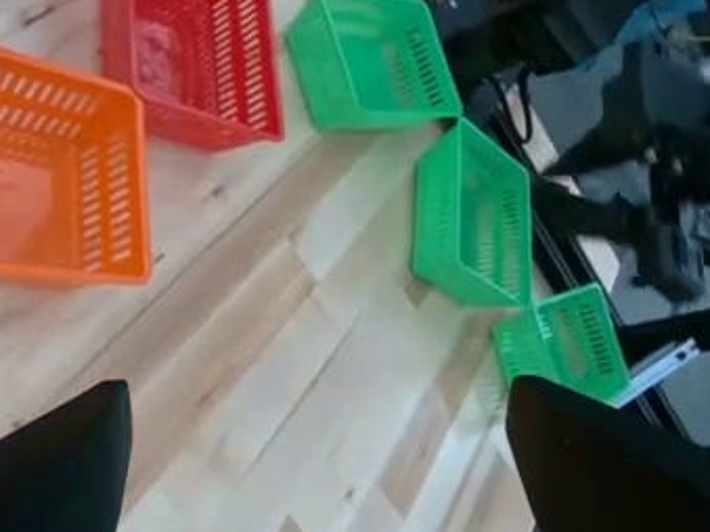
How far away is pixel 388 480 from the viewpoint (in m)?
0.522

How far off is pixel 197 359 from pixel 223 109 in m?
0.184

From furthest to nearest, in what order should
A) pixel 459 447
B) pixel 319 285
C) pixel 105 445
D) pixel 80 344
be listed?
pixel 459 447 → pixel 319 285 → pixel 80 344 → pixel 105 445

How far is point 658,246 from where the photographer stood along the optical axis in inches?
17.25

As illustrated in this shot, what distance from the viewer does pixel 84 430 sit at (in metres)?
0.081

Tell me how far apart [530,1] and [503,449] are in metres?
0.414

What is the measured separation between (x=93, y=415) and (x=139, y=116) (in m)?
0.312

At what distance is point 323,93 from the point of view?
0.558 metres

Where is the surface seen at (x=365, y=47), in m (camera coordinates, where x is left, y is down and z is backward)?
(-0.007, -0.204, -0.649)

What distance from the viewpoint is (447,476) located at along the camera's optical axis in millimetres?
580

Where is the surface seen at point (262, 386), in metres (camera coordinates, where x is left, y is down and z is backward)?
(0.064, 0.082, -0.456)

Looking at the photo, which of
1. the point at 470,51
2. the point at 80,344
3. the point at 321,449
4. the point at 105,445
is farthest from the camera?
the point at 470,51

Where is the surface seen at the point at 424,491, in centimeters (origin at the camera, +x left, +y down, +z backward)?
(-5.4, 18.1, -55.1)

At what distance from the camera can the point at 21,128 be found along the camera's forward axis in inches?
14.38

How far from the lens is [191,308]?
1.407ft

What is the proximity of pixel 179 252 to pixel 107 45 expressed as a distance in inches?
5.49

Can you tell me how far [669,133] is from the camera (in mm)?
412

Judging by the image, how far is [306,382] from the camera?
488mm

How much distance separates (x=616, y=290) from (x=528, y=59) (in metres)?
0.389

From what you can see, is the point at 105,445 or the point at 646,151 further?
the point at 646,151

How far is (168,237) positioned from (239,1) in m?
0.191

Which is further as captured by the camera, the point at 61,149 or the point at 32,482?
the point at 61,149

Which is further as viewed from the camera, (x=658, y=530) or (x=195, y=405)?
(x=195, y=405)
